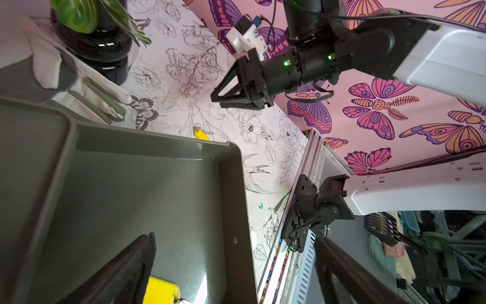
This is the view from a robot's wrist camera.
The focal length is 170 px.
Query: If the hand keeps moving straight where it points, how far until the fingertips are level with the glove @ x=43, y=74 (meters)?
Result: 0.235
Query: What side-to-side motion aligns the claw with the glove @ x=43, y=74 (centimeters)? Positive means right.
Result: -31.1
